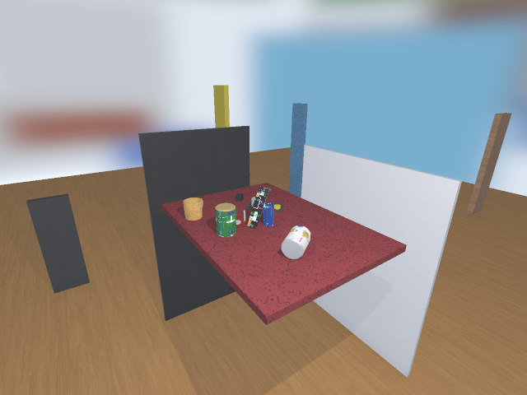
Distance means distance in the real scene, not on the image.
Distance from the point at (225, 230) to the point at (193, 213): 8.1 inches
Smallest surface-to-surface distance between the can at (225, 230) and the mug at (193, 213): 5.3 inches
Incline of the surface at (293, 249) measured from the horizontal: 90 degrees
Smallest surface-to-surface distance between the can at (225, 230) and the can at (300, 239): 8.0 inches
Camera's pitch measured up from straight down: 69 degrees
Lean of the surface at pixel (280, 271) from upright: 90 degrees
